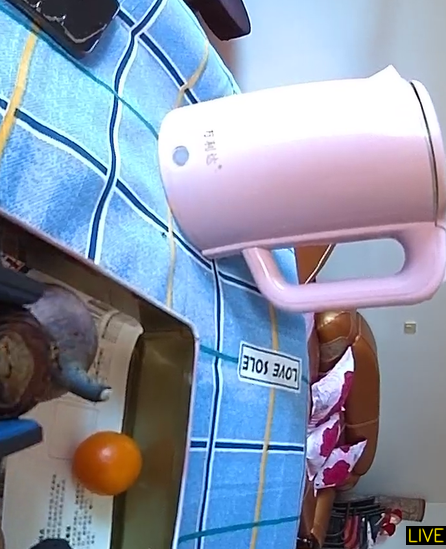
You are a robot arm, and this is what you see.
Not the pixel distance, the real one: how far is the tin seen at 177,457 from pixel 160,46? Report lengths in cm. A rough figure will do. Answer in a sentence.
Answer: The distance of the tin seen at 177,457 from pixel 160,46 is about 32 cm.
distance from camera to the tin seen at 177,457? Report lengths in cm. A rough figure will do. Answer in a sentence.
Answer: The z-distance from the camera to the tin seen at 177,457 is 20 cm.
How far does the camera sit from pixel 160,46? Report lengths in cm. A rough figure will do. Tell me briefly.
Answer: Judging by eye, pixel 160,46 is 30 cm from the camera.
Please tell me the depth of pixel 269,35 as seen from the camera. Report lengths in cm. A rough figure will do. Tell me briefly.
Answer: Judging by eye, pixel 269,35 is 183 cm from the camera.
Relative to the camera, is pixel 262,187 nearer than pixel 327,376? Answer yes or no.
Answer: yes
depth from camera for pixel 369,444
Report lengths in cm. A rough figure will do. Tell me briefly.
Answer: Pixel 369,444 has a depth from the camera of 295 cm.
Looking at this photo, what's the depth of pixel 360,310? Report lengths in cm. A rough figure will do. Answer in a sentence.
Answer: From the viewpoint of this photo, pixel 360,310 is 263 cm away.
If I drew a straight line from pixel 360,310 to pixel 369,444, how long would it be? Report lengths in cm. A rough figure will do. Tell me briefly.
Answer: From pixel 360,310 to pixel 369,444 it is 121 cm.
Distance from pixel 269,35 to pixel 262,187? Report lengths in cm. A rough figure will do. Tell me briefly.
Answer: The Euclidean distance from pixel 262,187 to pixel 269,35 measures 197 cm.
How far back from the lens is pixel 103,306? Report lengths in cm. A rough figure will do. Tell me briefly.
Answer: Pixel 103,306 is at a depth of 20 cm.
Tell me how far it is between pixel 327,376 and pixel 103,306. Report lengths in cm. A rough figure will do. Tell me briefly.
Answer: The distance separating pixel 327,376 and pixel 103,306 is roughly 220 cm.
